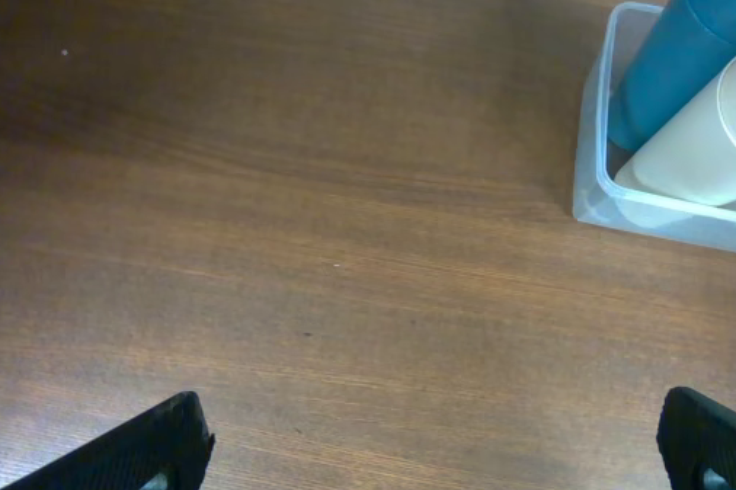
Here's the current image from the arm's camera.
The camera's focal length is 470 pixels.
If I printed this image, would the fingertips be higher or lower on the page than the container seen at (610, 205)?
lower
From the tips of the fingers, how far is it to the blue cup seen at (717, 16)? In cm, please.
around 33 cm
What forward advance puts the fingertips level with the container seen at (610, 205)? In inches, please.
around 12 in
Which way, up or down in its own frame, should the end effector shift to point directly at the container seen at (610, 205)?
down
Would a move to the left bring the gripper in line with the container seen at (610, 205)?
no
